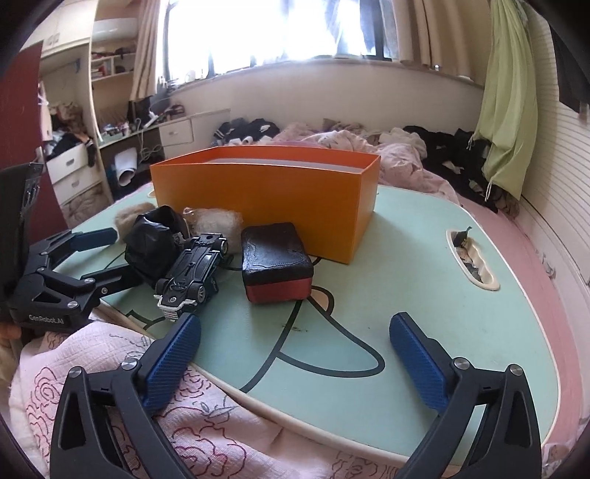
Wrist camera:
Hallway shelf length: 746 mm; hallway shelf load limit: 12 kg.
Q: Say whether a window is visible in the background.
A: Yes, it is.
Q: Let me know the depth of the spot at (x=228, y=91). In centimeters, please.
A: 143.8
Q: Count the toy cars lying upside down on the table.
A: There is one upside-down toy car.
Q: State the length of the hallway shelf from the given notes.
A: The hallway shelf is 746 mm long.
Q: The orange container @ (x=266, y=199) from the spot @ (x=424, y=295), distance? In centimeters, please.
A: 13.9
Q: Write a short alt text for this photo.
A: An orange box and several small items sit on a pale green table in a cluttered bedroom.
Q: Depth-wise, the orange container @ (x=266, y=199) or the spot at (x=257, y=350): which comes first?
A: spot at (x=257, y=350)
